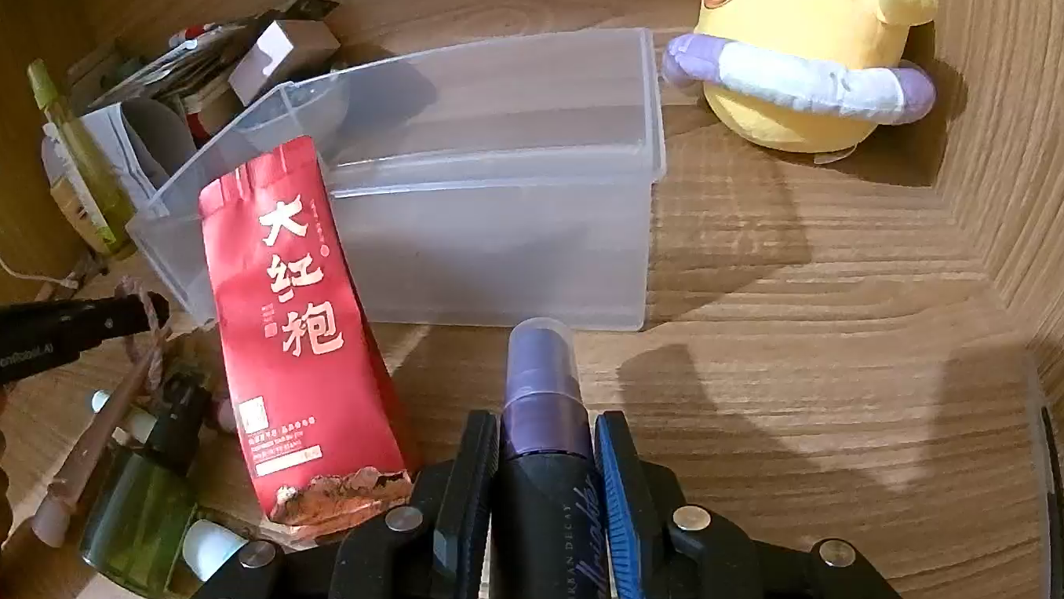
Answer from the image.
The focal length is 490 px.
(1) Toward which side of the frame must the purple cap @ (547,418) be moved to get to the red tea packet? Say left or right.
Solution: left
(2) Is a gripper opening of 35 mm wide enough to fit around the purple cap @ (547,418)? (yes/no)
Solution: Yes
